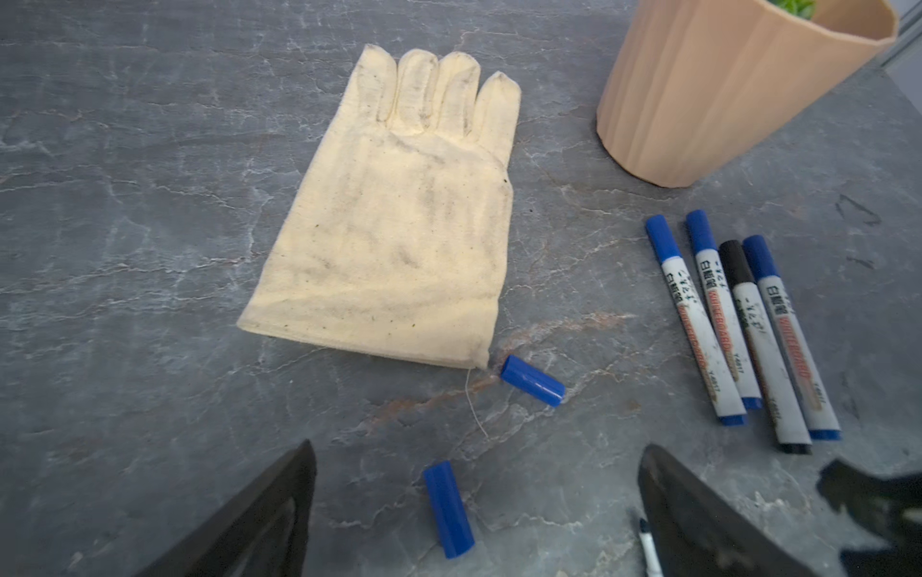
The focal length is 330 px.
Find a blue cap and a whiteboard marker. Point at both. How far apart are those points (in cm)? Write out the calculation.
Blue cap: at (520, 373), depth ~ 17.5 cm
Whiteboard marker: at (718, 297), depth ~ 22.3 cm
Difference in the image plane ~ 14.9 cm
Depth difference = 22.3 - 17.5 = 4.8 cm
Straight-line distance = sqrt(difference in the image plane**2 + depth difference**2) = sqrt(14.9**2 + 4.8**2) = 15.7 cm
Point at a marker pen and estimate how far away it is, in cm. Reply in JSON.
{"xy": [709, 355], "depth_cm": 20.3}
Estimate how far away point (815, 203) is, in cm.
30.3
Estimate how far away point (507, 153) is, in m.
0.245
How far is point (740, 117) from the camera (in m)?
0.196
